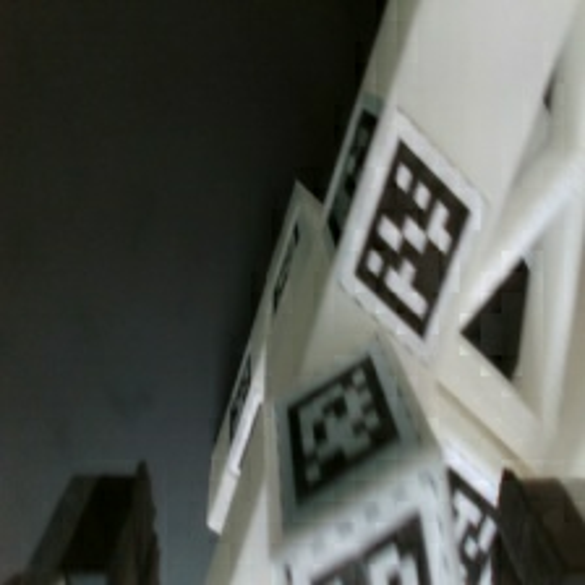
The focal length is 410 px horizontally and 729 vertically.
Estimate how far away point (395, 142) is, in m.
0.091
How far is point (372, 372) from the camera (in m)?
0.090
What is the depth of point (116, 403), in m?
0.206
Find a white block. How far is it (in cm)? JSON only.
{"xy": [361, 489], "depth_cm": 7.0}
